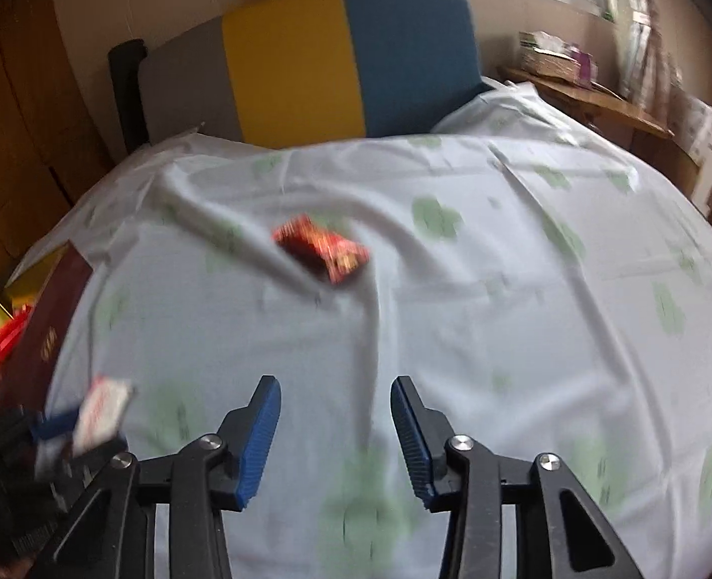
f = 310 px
the spot at [339, 492] z distance from camera (centimeters): 12.4
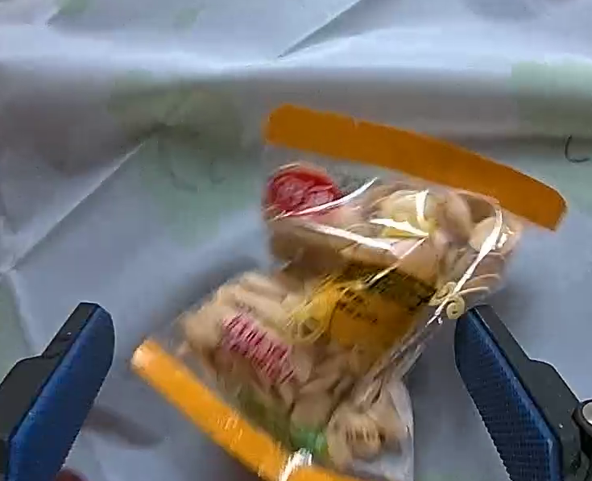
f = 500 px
the spot at [242, 27] z distance from camera (centimeters): 17.1
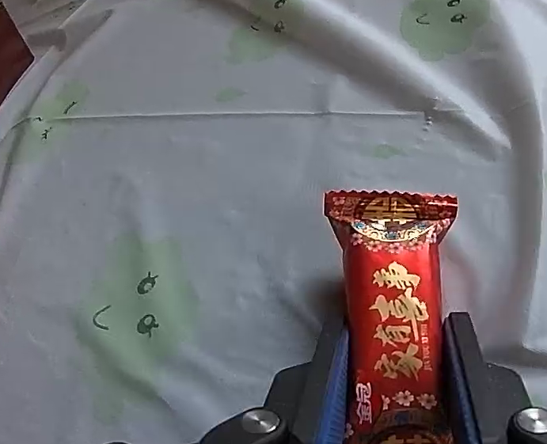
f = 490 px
the spot at [198, 312] z distance from camera (centimeters): 14.3
